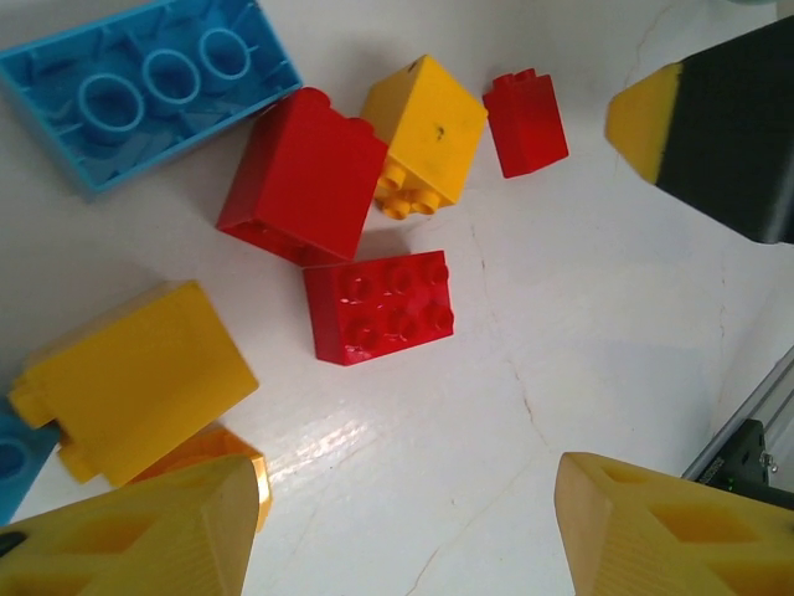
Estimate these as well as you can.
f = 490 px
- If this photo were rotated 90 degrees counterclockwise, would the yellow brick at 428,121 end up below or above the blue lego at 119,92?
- Above.
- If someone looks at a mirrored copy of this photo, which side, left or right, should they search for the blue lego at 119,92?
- Right.
